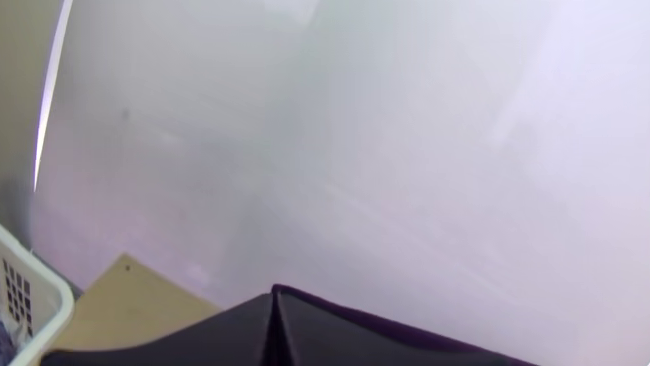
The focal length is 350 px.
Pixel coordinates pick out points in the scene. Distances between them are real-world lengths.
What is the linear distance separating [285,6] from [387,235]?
0.400 metres

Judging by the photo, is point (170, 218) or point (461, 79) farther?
point (170, 218)

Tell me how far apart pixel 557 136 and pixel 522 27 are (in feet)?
0.601

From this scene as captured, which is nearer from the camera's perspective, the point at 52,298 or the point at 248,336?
the point at 248,336

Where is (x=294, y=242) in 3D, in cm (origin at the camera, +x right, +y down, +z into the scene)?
(-5.3, 10.4, 59.9)

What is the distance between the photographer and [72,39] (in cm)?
50.2

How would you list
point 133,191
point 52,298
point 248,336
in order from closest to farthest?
point 248,336 < point 52,298 < point 133,191

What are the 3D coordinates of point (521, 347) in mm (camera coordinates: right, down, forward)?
(468, 356, 634)

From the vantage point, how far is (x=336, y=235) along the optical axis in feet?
1.919

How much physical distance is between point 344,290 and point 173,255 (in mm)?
350

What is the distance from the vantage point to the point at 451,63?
1.536ft

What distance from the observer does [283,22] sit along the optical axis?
473 millimetres

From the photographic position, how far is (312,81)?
50.1 cm

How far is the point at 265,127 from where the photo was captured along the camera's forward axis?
20.96 inches

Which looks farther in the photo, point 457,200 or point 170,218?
point 170,218

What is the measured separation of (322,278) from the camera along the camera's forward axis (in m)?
0.619

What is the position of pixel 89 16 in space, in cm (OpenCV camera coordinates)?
(-42.5, -33.1, 48.4)

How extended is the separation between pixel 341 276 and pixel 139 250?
16.83 inches

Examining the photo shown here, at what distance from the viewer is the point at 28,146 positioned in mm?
600

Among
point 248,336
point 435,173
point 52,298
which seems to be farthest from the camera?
point 435,173

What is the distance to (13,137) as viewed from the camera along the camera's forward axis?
598 millimetres

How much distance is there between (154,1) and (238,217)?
1.352ft

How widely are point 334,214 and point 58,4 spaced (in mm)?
697
